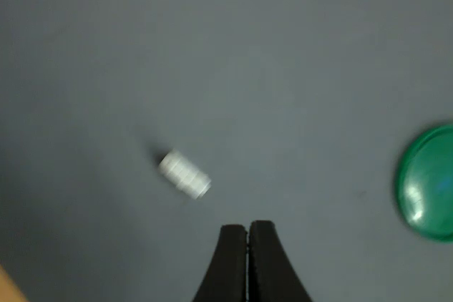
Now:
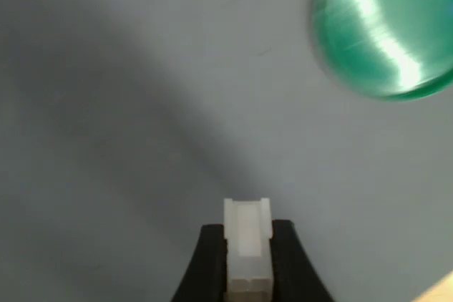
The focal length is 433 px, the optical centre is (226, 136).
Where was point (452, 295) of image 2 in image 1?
out of view
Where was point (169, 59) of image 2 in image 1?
[313, 178]
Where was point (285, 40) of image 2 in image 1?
[387, 180]
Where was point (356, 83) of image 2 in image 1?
[424, 219]
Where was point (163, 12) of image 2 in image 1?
[318, 145]
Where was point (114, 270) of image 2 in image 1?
out of view
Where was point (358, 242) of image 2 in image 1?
out of view
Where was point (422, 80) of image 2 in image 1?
out of view
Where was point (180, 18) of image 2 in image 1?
[328, 152]
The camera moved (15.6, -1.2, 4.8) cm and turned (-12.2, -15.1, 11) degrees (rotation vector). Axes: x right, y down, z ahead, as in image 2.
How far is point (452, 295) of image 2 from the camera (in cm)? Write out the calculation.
Match in image 1: out of view, so can't triangulate
Depth by eye ≈ 26.7 cm
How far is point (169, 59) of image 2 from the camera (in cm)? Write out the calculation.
Match in image 1: (313, 178)
Lens distortion: small
Without the rotation = (313, 178) rotated by (12.2, 15.1, -11) degrees = (440, 54)
Shift in x = 440 − 169 = 271 px
Pixels from centre = 440 − 226 = 214 px
Depth = (focal length × move right − pixels from centre × move ahead) ÷ shift = (433 × 15.6 − 214 × 4.8) ÷ 271 = (6754.8 − 1027.2) ÷ 271 = 5727.6 ÷ 271 = 21.1 cm
